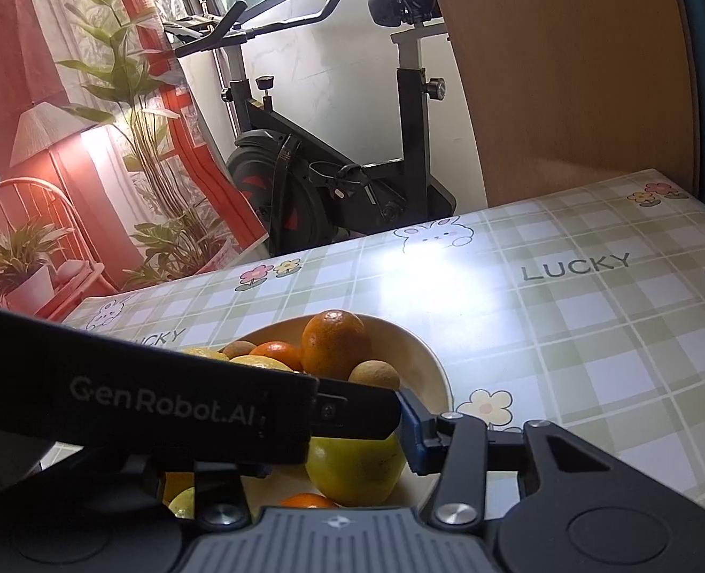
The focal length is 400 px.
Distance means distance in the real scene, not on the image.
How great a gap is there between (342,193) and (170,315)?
0.534 m

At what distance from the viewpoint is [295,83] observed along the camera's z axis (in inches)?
50.80

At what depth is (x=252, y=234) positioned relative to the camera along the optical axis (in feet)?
4.124

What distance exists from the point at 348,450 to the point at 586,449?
0.088m

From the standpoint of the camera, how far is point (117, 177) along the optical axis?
0.933 metres

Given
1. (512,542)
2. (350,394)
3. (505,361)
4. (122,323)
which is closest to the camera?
(512,542)

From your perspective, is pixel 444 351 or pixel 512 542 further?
pixel 444 351

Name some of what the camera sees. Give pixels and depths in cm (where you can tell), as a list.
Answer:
- bowl (421, 361): 21.3 cm
- exercise bike (315, 190)
- apple (357, 467): 13.6 cm

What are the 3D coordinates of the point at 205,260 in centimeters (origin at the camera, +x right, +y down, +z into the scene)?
(-43.8, -8.0, 113.6)

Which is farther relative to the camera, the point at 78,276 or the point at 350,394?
the point at 78,276

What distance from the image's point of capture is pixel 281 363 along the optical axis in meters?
0.239

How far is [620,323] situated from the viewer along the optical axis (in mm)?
207

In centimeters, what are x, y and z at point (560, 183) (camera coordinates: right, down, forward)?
(28.0, -14.0, 47.2)

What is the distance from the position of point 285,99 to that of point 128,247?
30.59 inches

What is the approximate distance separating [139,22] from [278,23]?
17.29 inches

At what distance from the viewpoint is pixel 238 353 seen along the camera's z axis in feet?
0.890

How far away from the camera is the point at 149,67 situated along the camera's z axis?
3.019 ft

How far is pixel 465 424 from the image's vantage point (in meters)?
0.092
